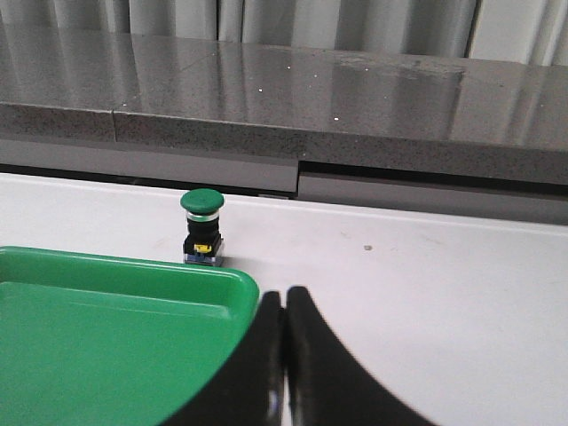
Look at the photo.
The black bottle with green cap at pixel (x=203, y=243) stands 7.7 cm high.
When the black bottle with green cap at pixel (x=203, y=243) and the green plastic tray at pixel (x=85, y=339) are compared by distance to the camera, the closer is the green plastic tray.
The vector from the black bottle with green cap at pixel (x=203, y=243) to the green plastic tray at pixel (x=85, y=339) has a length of 11.8 cm.
